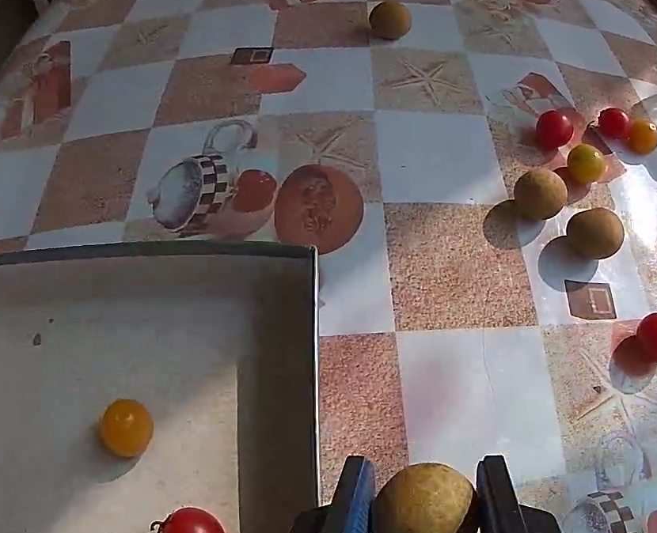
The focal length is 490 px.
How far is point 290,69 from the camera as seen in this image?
284 millimetres

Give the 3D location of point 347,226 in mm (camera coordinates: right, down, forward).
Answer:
(9, -18, 224)

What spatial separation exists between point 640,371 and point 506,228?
0.305 ft

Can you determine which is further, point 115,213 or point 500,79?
point 500,79

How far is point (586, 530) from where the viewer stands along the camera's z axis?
0.495 ft

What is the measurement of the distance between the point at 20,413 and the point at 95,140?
158mm

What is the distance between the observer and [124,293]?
0.662 feet

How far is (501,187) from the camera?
23.6 cm

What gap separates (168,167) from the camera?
9.73 inches

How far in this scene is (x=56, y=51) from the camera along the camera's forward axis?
12.31 inches

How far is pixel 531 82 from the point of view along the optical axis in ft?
0.92

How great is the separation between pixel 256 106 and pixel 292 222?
87mm

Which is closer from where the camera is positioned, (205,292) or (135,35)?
(205,292)

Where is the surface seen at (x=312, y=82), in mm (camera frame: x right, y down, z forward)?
(-13, -109, 277)

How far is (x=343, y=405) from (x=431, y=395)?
0.114ft

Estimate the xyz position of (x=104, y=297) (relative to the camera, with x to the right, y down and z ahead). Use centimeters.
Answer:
(-10.1, 1.0, 20.2)

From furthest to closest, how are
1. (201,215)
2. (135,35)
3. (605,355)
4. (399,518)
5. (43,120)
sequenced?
(135,35) > (43,120) > (201,215) > (605,355) > (399,518)

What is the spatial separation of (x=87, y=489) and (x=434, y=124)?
0.798 feet

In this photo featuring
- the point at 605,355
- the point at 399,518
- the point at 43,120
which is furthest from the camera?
the point at 43,120

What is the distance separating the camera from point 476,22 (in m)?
0.32

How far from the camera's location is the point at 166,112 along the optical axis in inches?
10.60

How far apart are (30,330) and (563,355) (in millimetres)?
242

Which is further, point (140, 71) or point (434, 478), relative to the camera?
point (140, 71)
